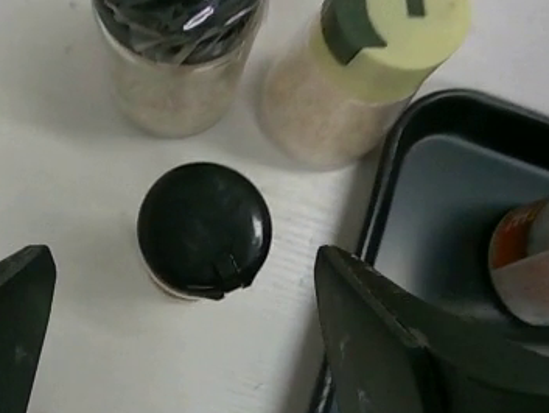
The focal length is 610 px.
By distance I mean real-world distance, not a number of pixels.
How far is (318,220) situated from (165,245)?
130 mm

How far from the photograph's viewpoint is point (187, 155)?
0.292 meters

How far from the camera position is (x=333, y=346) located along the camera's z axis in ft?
0.435

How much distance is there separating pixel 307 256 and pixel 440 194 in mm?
76

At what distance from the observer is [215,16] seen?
0.633 ft

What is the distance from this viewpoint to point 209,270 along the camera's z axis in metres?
0.179

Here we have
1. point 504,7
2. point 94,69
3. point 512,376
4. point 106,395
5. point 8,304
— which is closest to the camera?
point 512,376

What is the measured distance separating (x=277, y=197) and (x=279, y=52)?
0.075 m

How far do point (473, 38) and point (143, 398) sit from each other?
0.815ft

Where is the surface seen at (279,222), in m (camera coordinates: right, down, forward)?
(0.002, 0.007, 0.295)

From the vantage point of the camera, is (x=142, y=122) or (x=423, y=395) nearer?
(x=423, y=395)

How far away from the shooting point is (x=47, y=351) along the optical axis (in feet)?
0.862

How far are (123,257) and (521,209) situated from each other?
0.188 metres

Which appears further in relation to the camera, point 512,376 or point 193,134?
point 193,134

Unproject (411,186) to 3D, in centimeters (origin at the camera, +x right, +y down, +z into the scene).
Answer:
(6.7, -1.0, 31.1)

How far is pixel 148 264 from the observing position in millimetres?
182

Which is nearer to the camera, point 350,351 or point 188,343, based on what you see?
point 350,351

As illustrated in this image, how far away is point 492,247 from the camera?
0.304 metres

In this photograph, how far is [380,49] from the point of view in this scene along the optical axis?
7.94 inches

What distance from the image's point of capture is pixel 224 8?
0.193 metres

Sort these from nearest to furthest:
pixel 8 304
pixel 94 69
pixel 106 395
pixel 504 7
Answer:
pixel 8 304, pixel 106 395, pixel 94 69, pixel 504 7

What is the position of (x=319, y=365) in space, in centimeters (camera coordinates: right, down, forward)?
(2.0, 7.3, 28.5)

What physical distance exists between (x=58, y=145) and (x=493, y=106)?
209mm
